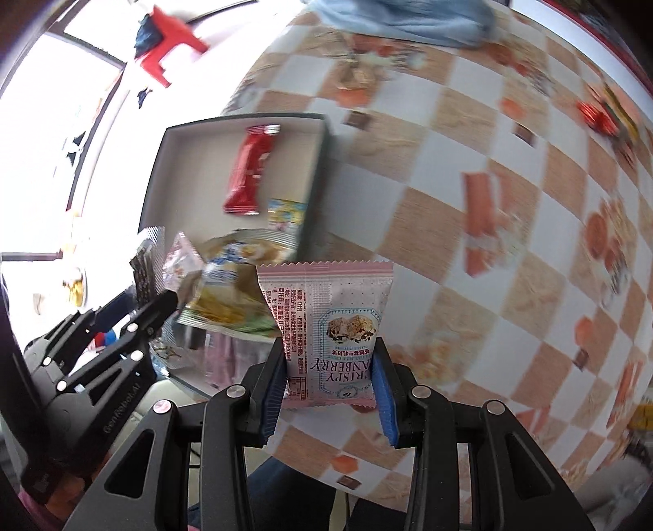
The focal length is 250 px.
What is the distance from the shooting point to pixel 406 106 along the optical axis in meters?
0.20

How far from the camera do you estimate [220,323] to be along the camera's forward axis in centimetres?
19.9

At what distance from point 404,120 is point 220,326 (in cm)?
25.6

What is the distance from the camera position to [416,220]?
0.20 metres

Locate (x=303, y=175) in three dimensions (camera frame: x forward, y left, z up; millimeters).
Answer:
(218, 20, 95)

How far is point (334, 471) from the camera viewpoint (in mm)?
235

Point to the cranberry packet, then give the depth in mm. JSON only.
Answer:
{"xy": [327, 327], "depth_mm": 94}

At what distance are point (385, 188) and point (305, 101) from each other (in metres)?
0.14

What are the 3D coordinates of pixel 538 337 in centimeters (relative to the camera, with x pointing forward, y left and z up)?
(17.9, -21.2, -5.9)

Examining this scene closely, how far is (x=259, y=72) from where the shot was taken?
236 millimetres

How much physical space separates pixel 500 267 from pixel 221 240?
10.12 inches

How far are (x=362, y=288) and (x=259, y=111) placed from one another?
0.850 feet

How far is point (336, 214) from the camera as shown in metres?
0.22

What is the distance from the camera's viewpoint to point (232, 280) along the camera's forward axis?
193 millimetres

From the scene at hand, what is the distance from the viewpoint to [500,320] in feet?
0.62
